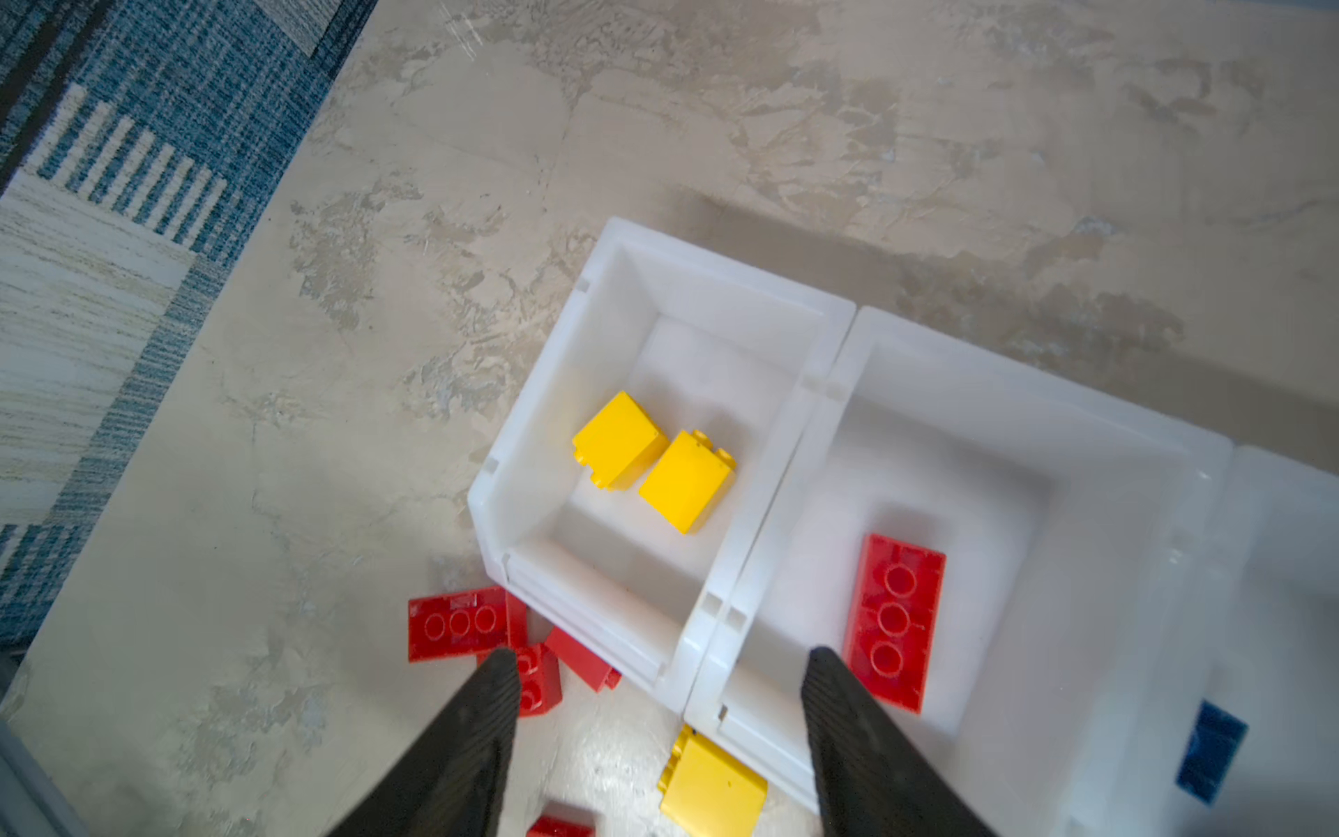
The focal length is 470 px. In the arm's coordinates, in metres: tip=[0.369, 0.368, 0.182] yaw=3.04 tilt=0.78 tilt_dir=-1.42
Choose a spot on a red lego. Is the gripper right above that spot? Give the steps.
Red lego: at (895, 602)
Spot straight below the gripper: (718, 629)
Offset right in the image ≈ 0.073 m
Offset up in the image ≈ 0.007 m
Image right, in the arm's axes = (cos(yaw), sin(yaw)) = (cos(3.04), sin(3.04)) = (-0.995, 0.101)
Image up, in the arm's axes = (-sin(yaw), cos(yaw)) = (-0.101, -0.995)
Move = offset right * image right + offset up * image up = 0.073 * (-0.995, 0.101) + 0.007 * (-0.101, -0.995) = (-0.073, 0.000) m
New position = tip + move = (0.369, 0.368) + (-0.073, 0.000) = (0.296, 0.368) m
Length of the move = sqrt((-0.073)^2 + 0.000^2) = 0.073 m
Lined up (within 0.02 m)? 0.073 >= 0.02, so no
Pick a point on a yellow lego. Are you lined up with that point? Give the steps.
Yellow lego: at (713, 792)
Spot straight below the gripper: (718, 629)
Offset right in the image ≈ -0.010 m
Offset up in the image ≈ -0.068 m
Image right, in the arm's axes = (cos(yaw), sin(yaw)) = (cos(3.04), sin(3.04)) = (-0.995, 0.101)
Image up, in the arm's axes = (-sin(yaw), cos(yaw)) = (-0.101, -0.995)
Move = offset right * image right + offset up * image up = -0.010 * (-0.995, 0.101) + (-0.068) * (-0.101, -0.995) = (0.017, 0.067) m
New position = tip + move = (0.369, 0.368) + (0.017, 0.067) = (0.386, 0.435) m
Length of the move = sqrt(0.017^2 + 0.067^2) = 0.069 m
Lined up (within 0.02 m)? 0.069 >= 0.02, so no
